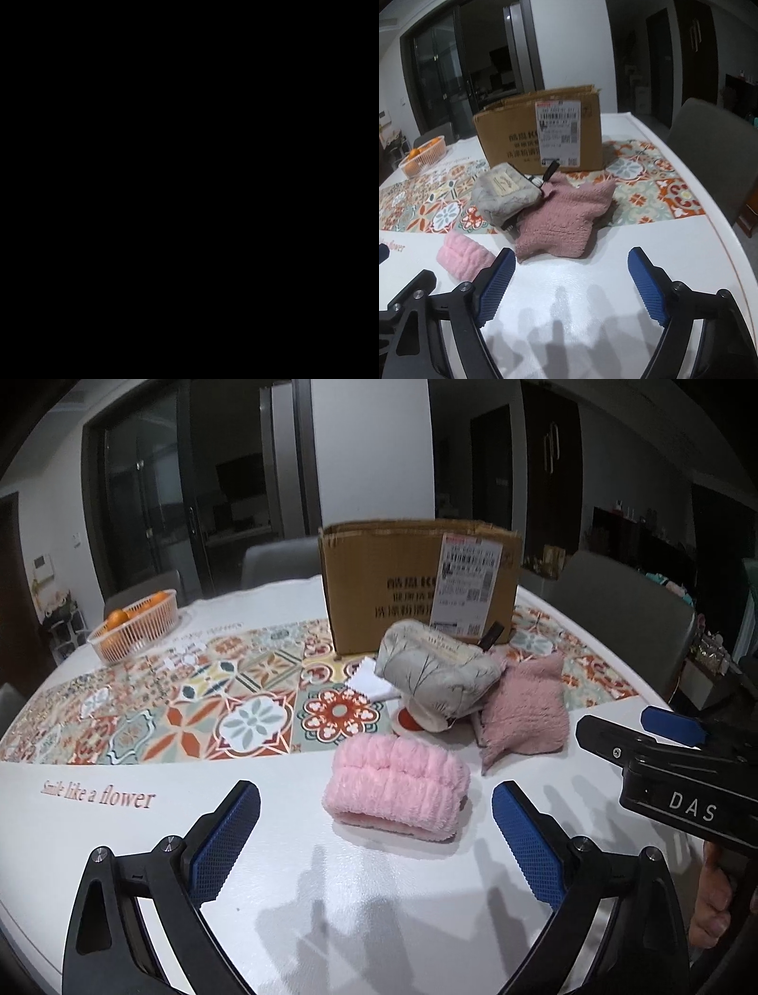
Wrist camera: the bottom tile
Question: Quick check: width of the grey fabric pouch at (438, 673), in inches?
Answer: 3.4 inches

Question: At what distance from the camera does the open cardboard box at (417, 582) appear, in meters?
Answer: 0.306 meters

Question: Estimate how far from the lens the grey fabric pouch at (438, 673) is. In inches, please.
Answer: 7.6 inches

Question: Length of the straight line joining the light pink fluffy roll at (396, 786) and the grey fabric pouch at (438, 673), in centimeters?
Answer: 8.0 centimeters

